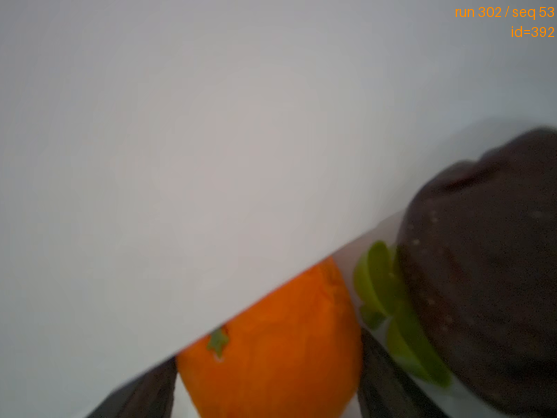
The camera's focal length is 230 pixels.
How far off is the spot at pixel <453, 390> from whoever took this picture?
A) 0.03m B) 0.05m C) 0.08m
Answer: C)
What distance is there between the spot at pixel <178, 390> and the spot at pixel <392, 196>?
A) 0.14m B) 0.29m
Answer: A)
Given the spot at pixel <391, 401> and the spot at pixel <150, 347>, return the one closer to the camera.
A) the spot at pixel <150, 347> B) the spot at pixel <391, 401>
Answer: B)
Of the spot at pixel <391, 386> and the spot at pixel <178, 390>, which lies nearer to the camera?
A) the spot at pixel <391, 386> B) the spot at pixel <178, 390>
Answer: A)
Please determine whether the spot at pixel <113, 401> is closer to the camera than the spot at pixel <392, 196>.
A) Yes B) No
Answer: A)
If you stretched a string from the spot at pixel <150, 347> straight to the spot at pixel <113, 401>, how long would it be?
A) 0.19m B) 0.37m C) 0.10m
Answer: C)
